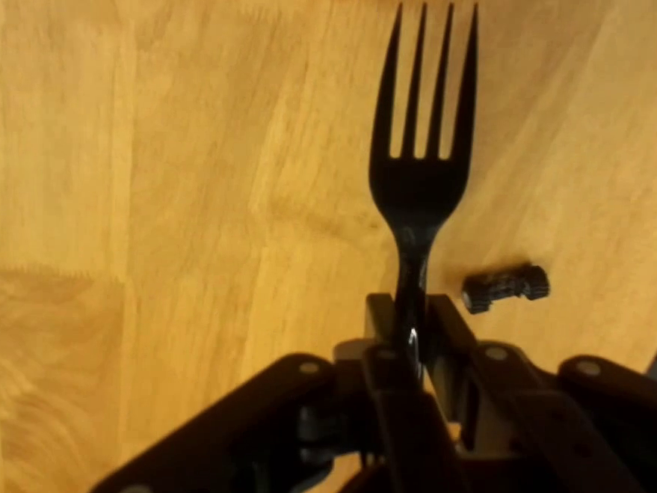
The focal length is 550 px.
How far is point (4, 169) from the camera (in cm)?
28.3
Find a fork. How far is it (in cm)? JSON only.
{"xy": [416, 185], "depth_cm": 15.7}
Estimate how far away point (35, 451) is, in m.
0.378
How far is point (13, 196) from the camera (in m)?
0.290
